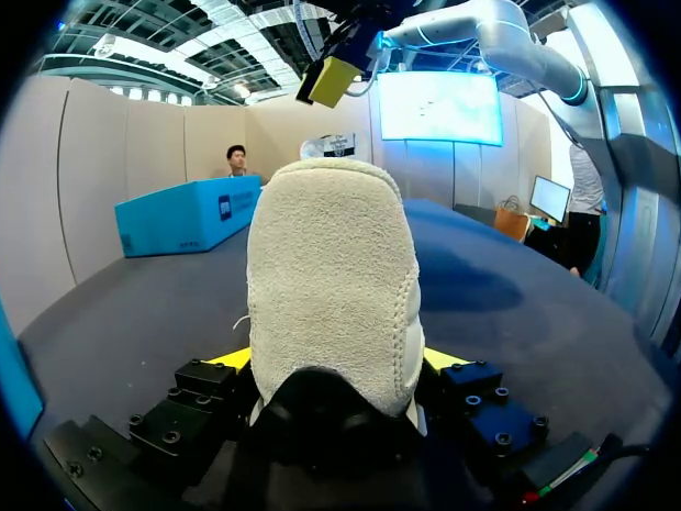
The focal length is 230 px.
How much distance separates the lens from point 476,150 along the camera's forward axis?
5.875 ft

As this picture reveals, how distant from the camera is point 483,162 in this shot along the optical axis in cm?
183.8

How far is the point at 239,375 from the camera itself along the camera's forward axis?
0.086 metres

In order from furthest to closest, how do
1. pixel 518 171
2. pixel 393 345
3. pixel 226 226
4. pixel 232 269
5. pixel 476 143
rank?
1. pixel 518 171
2. pixel 476 143
3. pixel 226 226
4. pixel 232 269
5. pixel 393 345

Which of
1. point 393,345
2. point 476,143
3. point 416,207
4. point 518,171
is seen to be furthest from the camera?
point 518,171

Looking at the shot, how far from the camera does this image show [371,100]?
6.390ft

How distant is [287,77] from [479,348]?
5273 mm

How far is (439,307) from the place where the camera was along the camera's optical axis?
0.206m

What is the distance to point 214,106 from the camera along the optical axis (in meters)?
1.935

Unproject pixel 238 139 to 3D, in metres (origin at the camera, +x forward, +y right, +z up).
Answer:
(2.327, -1.203, 1.390)

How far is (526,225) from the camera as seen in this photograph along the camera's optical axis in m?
1.370

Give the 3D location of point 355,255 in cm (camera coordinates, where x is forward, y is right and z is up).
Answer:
(8.3, 0.5, 0.0)

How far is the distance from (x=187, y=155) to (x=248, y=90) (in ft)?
11.021

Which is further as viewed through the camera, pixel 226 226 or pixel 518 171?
pixel 518 171

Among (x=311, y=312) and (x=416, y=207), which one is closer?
(x=311, y=312)

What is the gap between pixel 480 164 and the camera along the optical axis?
178.4cm

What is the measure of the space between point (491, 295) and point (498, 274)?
65 millimetres

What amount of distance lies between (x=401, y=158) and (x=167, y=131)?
7.714ft

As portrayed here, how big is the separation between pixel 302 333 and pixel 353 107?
8.123ft

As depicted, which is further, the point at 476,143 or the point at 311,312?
the point at 476,143

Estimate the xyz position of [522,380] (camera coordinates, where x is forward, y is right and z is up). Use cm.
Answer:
(10.5, 12.5, -8.5)

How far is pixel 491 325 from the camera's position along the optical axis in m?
0.168

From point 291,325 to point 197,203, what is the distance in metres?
0.405
